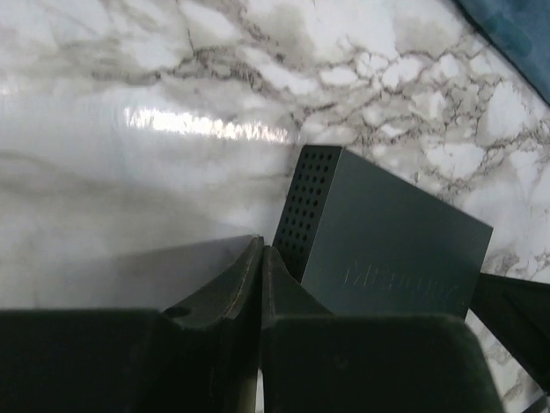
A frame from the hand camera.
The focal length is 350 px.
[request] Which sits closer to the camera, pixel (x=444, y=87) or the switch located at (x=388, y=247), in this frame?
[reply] switch located at (x=388, y=247)
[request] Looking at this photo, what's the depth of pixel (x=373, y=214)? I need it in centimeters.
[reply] 15.8
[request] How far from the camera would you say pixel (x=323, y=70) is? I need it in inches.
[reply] 6.2
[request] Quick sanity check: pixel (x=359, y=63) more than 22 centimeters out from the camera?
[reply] No.
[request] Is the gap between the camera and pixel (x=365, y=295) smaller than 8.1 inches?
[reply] Yes.
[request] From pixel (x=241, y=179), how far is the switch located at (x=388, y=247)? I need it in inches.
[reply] 3.2
